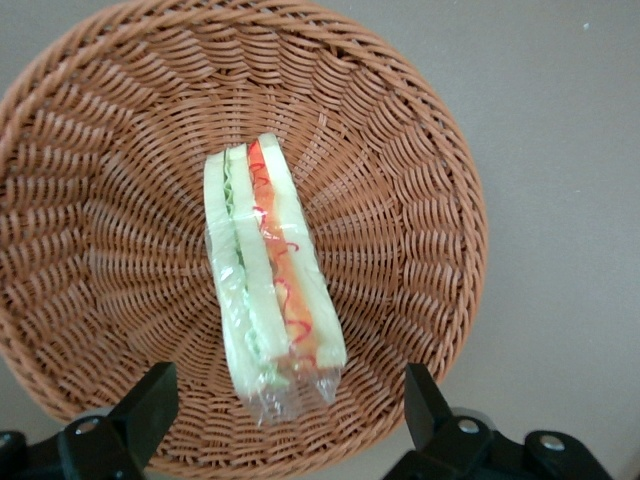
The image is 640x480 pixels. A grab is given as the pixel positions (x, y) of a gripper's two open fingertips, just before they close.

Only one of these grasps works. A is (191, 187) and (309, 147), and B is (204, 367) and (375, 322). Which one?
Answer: B

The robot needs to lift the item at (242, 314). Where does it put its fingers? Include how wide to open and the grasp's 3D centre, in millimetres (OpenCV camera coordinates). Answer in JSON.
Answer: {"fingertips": [[206, 325], [351, 302]], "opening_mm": 69, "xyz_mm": [-20, 32, 182]}

